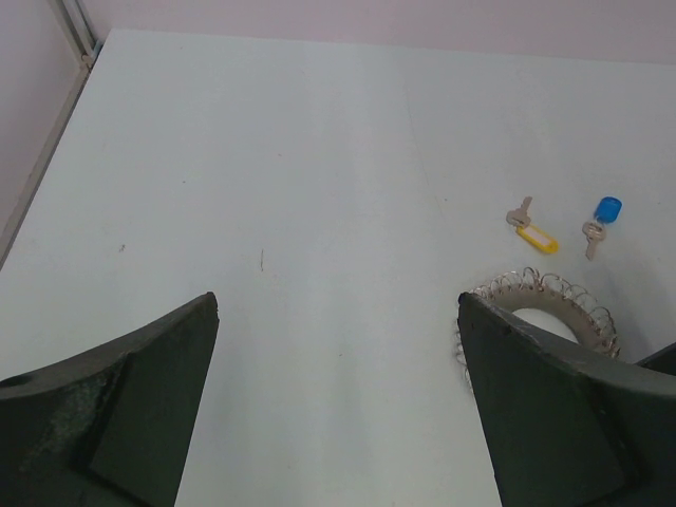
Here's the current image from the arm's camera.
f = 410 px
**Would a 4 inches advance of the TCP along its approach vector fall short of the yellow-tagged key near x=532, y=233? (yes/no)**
Yes

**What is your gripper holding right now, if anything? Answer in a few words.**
Nothing; it's empty.

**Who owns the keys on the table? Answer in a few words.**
Can't tell from the photo.

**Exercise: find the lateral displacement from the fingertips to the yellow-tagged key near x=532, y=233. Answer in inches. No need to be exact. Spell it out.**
Right nine inches

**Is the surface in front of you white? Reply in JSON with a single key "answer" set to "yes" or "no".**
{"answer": "yes"}

